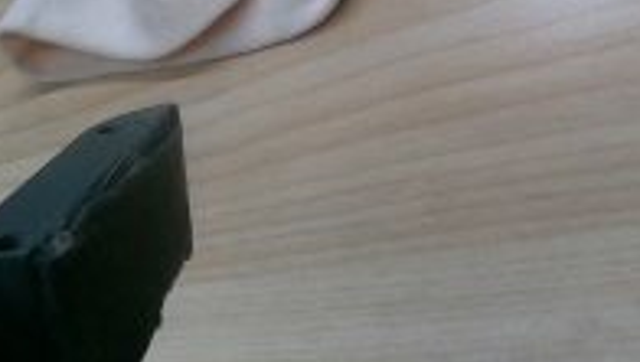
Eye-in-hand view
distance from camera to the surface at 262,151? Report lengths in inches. 6.4 inches.
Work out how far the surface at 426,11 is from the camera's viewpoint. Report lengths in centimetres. 17.0 centimetres.
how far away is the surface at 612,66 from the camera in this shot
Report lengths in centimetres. 14.1 centimetres.
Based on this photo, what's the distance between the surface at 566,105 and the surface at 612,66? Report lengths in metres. 0.014 metres.
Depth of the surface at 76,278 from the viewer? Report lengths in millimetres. 71 millimetres.
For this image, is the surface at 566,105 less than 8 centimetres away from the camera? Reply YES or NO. NO.
